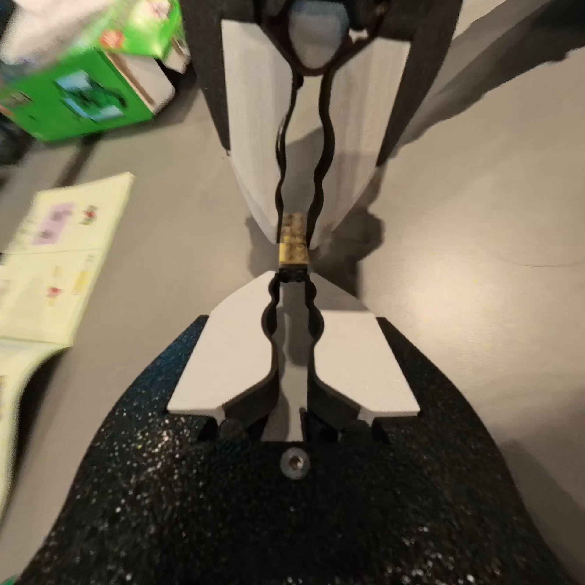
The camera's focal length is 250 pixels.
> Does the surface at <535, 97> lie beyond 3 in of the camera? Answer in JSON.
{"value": true}
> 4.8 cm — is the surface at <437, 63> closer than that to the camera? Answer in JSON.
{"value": false}
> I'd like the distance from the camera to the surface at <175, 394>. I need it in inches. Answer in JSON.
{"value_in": 2.6}
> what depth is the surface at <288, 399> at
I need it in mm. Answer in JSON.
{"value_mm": 152}
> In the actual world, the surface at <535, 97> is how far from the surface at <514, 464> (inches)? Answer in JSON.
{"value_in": 8.9}
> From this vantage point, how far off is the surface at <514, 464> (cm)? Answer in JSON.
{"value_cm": 11.0}
